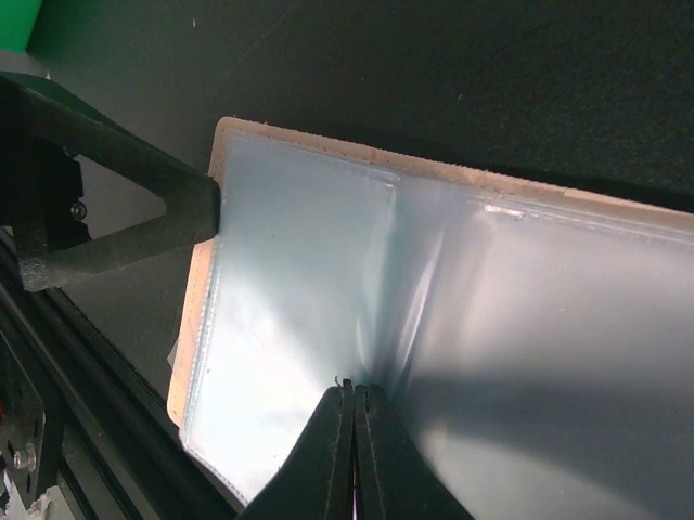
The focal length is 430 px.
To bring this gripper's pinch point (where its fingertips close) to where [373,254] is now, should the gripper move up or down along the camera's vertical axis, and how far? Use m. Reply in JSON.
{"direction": "up", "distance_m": 0.035}

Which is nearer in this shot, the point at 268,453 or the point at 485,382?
the point at 485,382

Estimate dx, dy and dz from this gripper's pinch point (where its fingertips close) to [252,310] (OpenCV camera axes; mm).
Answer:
(-27, -20, 17)

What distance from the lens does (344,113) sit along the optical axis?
0.107 meters

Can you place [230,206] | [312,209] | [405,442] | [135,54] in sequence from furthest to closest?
[135,54], [230,206], [312,209], [405,442]

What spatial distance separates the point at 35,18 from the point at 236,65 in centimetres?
21.9

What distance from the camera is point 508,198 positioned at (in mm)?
73

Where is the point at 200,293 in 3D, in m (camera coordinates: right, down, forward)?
(-0.044, 0.010, 0.130)

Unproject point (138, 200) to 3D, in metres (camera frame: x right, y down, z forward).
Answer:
(-0.086, -0.025, 0.177)

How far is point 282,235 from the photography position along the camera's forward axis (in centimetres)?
10.6

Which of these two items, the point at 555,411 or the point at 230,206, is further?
the point at 230,206

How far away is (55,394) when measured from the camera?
0.226 meters

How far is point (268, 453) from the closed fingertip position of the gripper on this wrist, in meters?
0.031

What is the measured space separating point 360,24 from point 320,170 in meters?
0.039

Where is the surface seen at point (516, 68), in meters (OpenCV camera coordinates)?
(0.033, -0.037, 0.080)

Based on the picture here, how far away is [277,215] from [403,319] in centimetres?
4.4

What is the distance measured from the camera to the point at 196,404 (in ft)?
0.426

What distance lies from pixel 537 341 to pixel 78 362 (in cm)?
23.5

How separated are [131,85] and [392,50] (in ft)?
0.441

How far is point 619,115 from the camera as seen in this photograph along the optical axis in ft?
0.228

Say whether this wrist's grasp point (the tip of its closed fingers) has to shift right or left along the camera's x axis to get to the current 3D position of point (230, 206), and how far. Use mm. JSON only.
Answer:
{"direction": "left", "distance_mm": 35}

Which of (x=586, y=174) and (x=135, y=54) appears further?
(x=135, y=54)

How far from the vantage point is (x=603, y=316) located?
0.064 m

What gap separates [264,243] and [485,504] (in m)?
0.075

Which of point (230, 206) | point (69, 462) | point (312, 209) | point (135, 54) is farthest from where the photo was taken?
point (69, 462)

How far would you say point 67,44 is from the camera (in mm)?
231

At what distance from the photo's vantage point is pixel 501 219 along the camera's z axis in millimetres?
73
